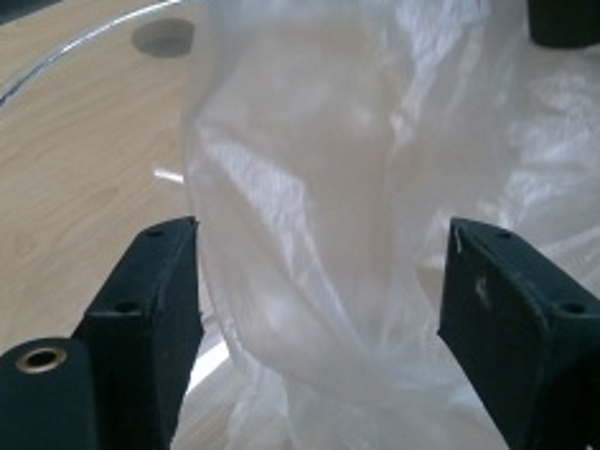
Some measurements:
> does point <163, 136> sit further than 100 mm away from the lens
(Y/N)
Y.
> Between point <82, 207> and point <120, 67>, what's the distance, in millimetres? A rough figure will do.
122 mm.
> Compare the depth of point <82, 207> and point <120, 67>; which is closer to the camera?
Point <82, 207>.
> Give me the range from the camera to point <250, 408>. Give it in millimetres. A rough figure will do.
237 mm.
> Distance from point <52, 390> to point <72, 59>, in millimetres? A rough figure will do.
357 mm.
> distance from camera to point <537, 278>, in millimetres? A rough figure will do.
80 mm.
